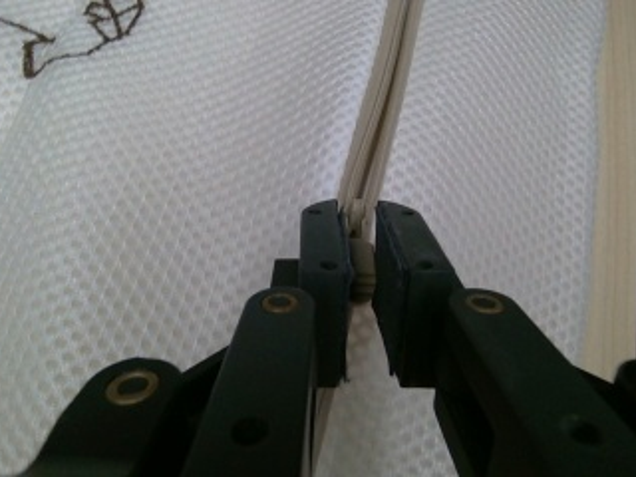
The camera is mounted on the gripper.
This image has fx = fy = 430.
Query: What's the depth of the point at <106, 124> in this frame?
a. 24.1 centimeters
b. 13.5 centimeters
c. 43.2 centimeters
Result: b
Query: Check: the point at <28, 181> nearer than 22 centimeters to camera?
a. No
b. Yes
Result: b
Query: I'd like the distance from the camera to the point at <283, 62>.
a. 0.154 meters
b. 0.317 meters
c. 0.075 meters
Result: a
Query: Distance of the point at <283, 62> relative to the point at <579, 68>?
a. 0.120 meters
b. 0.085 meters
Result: a
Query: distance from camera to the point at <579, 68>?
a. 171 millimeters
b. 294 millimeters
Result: a
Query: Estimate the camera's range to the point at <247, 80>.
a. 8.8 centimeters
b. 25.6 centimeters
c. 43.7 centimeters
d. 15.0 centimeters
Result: d
